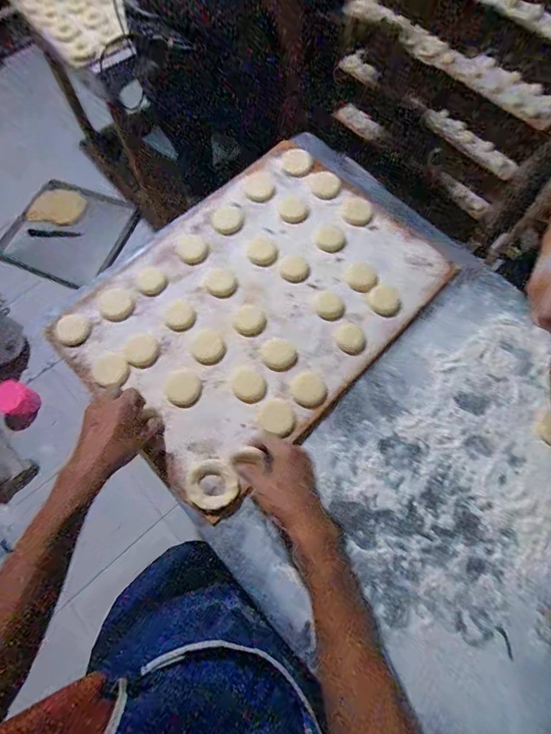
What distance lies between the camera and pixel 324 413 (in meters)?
0.540

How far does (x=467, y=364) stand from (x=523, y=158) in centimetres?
119.2

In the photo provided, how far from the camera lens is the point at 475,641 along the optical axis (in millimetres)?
450

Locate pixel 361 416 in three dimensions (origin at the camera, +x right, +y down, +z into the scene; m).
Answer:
(0.128, 0.073, 0.540)

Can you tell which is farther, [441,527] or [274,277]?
[274,277]

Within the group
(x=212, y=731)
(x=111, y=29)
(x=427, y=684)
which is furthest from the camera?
(x=111, y=29)

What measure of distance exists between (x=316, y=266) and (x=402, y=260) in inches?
5.81

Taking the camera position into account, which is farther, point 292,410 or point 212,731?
point 292,410

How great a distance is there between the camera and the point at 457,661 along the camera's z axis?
44.3 centimetres

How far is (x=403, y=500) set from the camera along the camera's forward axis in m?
0.503

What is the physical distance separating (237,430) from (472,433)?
0.345m

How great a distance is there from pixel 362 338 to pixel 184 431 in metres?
0.307

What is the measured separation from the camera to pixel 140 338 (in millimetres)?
574

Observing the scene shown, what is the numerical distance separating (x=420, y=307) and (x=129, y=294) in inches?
18.88

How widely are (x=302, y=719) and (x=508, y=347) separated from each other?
0.559 m

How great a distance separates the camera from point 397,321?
58.3 cm

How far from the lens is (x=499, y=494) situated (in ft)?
1.643

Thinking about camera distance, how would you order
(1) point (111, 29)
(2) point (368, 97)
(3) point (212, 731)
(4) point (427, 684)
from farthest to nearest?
(2) point (368, 97) → (1) point (111, 29) → (4) point (427, 684) → (3) point (212, 731)

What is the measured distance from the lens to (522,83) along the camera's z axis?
123.1cm

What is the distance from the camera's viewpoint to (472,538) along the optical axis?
0.482m

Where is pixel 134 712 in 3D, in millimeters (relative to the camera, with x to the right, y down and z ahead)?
(-135, 332, 348)

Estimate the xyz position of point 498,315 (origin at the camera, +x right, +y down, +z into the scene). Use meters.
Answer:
(0.366, -0.085, 0.595)

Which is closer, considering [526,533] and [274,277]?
[526,533]
